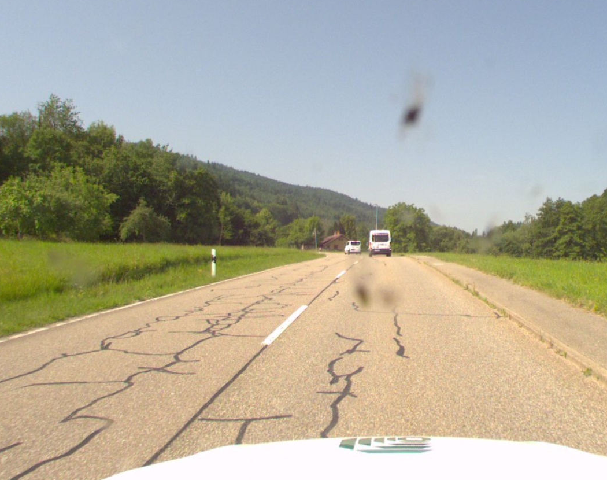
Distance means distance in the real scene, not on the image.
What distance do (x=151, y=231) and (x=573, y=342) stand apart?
7416 centimetres

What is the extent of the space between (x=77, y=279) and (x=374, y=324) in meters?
8.80

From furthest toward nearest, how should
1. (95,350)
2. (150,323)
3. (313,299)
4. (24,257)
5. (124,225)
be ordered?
(124,225), (24,257), (313,299), (150,323), (95,350)

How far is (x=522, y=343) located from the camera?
7125 millimetres

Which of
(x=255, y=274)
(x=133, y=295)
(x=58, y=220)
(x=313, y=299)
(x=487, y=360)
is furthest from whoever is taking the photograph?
(x=58, y=220)

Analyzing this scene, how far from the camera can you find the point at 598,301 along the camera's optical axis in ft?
29.7

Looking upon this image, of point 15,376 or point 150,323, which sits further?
point 150,323

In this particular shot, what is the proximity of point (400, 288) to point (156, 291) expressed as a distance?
246 inches

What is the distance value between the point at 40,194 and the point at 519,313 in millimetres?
30228

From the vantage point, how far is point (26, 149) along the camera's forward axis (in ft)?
266

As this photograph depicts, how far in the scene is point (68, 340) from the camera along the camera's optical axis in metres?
8.62

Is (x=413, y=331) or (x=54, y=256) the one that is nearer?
(x=413, y=331)

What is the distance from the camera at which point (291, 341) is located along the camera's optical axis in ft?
25.7

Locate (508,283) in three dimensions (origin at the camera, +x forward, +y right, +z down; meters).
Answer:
(14.43, 5.56, 1.15)

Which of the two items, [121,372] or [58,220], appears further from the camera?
[58,220]

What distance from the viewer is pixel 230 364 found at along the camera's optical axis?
21.8 feet

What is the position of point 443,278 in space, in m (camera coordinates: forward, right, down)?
(17.54, 4.58, 1.22)

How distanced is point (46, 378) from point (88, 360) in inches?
32.5

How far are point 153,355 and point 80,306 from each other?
16.8ft

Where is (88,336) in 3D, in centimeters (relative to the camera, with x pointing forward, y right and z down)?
(885, -308, 140)

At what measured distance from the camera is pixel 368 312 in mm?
10541

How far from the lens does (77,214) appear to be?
41930 millimetres

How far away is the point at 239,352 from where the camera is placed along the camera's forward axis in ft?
23.5
